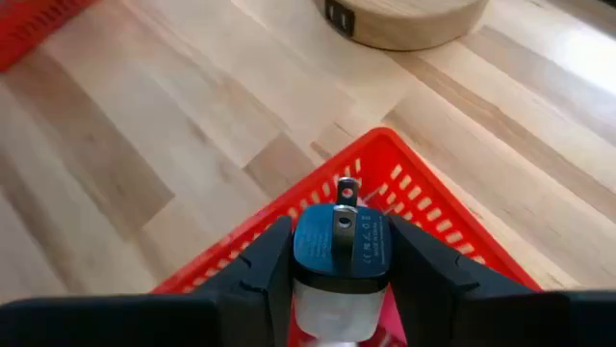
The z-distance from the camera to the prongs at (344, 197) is 10cm.
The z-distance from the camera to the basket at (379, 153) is 16cm.
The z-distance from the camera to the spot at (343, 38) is 24cm.
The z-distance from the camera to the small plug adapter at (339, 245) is 9cm.
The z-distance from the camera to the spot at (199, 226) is 20cm.
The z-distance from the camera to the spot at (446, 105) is 21cm.
